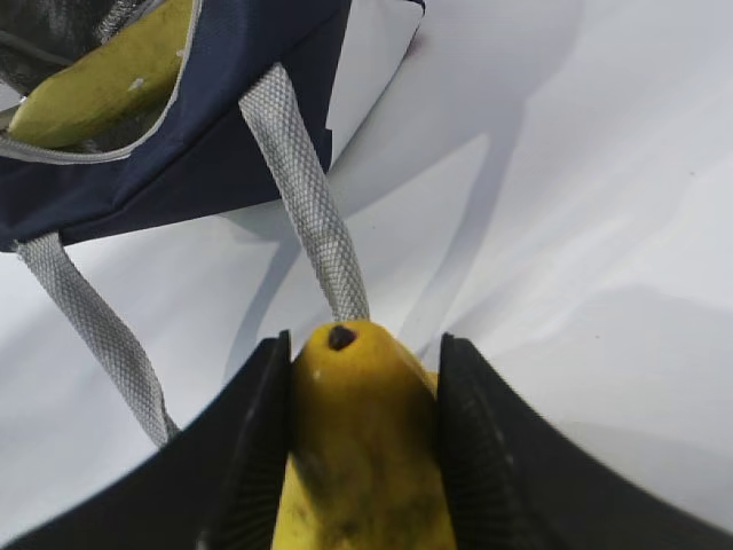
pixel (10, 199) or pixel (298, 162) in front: pixel (298, 162)
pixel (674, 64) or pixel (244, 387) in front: pixel (244, 387)
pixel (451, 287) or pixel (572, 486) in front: pixel (572, 486)
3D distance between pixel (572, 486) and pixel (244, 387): 0.052 m
